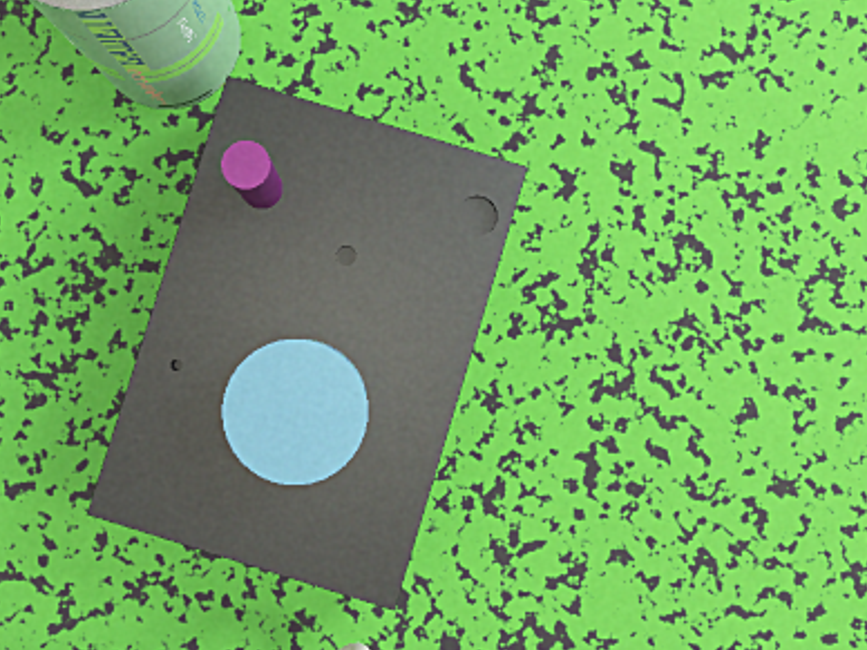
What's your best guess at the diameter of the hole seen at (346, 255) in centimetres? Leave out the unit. 0.8
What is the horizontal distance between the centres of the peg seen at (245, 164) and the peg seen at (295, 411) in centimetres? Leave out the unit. 8.7
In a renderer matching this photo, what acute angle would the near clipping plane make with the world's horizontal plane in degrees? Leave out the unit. 5
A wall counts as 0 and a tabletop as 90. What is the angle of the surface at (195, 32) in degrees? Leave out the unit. 0
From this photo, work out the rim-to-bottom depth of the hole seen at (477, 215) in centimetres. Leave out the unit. 0.3
